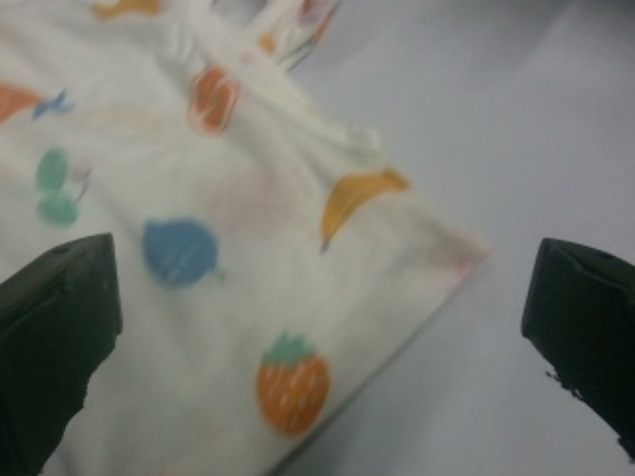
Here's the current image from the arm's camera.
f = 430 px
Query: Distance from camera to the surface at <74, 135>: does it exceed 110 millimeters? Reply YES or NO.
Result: YES.
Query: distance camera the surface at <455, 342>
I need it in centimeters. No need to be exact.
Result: Approximately 16 centimeters.
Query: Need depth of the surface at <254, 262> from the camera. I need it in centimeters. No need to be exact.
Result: Approximately 16 centimeters.
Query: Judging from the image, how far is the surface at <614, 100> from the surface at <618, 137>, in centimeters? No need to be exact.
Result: Approximately 3 centimeters.
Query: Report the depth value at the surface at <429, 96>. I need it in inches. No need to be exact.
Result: Approximately 8 inches.
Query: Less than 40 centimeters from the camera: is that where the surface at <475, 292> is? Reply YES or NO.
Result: YES.
